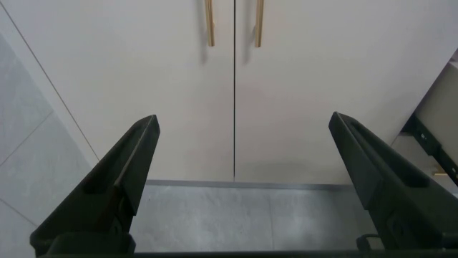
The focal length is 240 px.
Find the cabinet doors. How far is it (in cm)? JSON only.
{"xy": [308, 85], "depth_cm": 48.0}
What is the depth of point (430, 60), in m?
0.434
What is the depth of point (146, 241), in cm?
73.7
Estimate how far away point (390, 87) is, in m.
0.476
